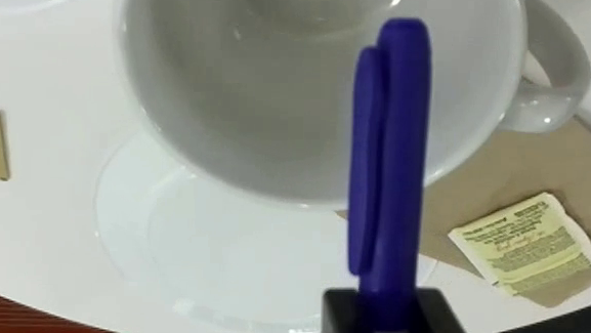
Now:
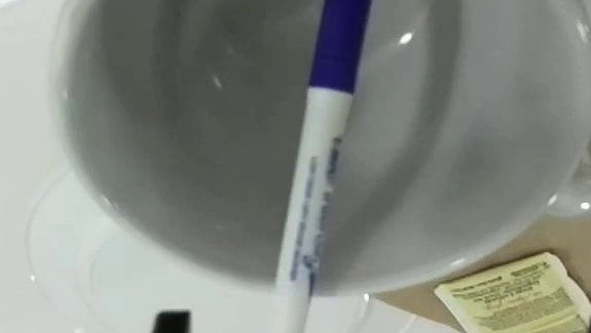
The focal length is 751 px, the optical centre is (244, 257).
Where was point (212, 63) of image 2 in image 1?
[240, 30]
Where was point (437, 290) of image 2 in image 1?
[451, 234]
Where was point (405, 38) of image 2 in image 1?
[395, 1]
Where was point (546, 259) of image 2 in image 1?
[544, 199]
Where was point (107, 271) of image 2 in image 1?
[162, 229]
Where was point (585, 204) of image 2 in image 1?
[547, 119]
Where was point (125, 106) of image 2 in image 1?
[171, 59]
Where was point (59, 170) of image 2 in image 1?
[120, 139]
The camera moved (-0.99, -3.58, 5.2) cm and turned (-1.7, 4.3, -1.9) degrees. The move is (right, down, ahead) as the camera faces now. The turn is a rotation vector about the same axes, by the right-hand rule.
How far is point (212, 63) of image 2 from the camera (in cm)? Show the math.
Same point in image 1: (240, 30)
Lens distortion: small
Corrected for the turn = (240, 30) rotated by (1.7, -4.3, 1.9) degrees = (191, 4)
Parallax in y = 4 - 63 = -59 px
Pixels from centre = 4 - 257 = -253 px
Depth = (focal length * move down - pixels from centre * move ahead) / parallax = (751 * (-3.58) - (-253) * 5.2) / (-59) = (-2688.58 - (-1315.6)) / (-59) = -1372.98 / (-59) = 23.3 cm
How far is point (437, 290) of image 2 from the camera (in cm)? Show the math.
Same point in image 1: (451, 234)
Lens distortion: small
Corrected for the turn = (451, 234) rotated by (1.7, -4.3, 1.9) degrees = (393, 218)
Parallax in y = 218 - 290 = -72 px
Pixels from centre = 218 - 257 = -39 px
Depth = (focal length * move down - pixels from centre * move ahead) / parallax = (751 * (-3.58) - (-39) * 5.2) / (-72) = (-2688.58 - (-202.8)) / (-72) = -2485.78 / (-72) = 34.5 cm
